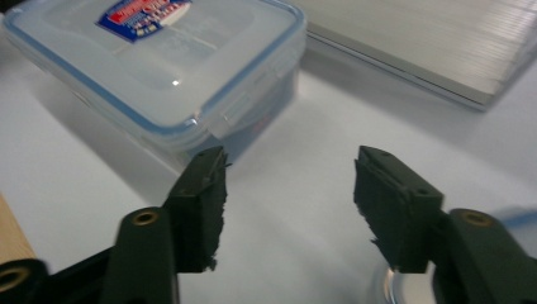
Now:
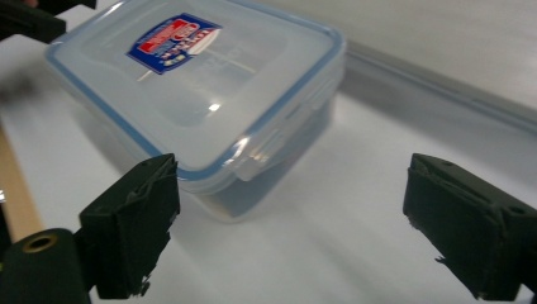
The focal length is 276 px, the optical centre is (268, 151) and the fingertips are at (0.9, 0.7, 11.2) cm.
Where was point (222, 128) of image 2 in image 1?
[194, 91]
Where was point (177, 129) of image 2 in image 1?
[151, 92]
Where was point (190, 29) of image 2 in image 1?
[160, 2]
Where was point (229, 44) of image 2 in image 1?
[200, 17]
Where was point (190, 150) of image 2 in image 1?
[164, 110]
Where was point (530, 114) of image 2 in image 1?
[459, 89]
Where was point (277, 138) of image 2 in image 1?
[245, 101]
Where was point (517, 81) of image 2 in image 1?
[450, 62]
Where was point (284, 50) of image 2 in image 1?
[251, 23]
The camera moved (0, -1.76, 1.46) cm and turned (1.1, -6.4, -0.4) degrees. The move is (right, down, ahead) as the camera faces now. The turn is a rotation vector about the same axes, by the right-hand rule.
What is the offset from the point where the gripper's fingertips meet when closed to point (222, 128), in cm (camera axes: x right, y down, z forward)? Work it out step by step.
In image 1: (194, 91)
Lens distortion: small
With the camera's turn undone = (194, 91) rotated by (-1.1, 6.4, 0.4) degrees = (227, 97)
Parallax in y = 97 - 128 = -31 px
Pixels from centre = 97 - 151 = -54 px
Depth = (focal length × move down - pixels from centre × move ahead) / parallax = (276 × (-1.76) - (-54) × 1.46) / (-31) = (-485.76 - (-78.84)) / (-31) = -406.92 / (-31) = 13.1 cm
Right of the camera = (x - centre x) × depth / focal length = (222 - 268) × 13.1 / 276 = -2.2 cm
Down from the camera = (y - centre y) × depth / focal length = (128 - 151) × 13.1 / 276 = -1.1 cm
From the fingertips = (right, down, depth) - fingertips = (-2.2, -1.1, 13.1) - (0.9, 0.7, 11.2) = (-3.1, -1.8, 1.9) cm
Between the fingers? no
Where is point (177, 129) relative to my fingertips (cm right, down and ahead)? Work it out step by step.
In image 1: (151, 92)
Lens distortion: small
With the camera's turn undone = (151, 92) rotated by (-1.1, 6.4, 0.4) degrees = (187, 99)
Parallax in y = 99 - 129 = -30 px
Pixels from centre = 99 - 151 = -52 px
Depth = (focal length × move down - pixels from centre × move ahead) / parallax = (276 × (-1.76) - (-52) × 1.46) / (-30) = (-485.76 - (-75.92)) / (-30) = -409.84 / (-30) = 13.7 cm
Right of the camera = (x - centre x) × depth / focal length = (177 - 268) × 13.7 / 276 = -4.5 cm
Down from the camera = (y - centre y) × depth / focal length = (129 - 151) × 13.7 / 276 = -1.1 cm
From the fingertips = (right, down, depth) - fingertips = (-4.5, -1.1, 13.7) - (0.9, 0.7, 11.2) = (-5.4, -1.8, 2.5) cm
Between the fingers? no
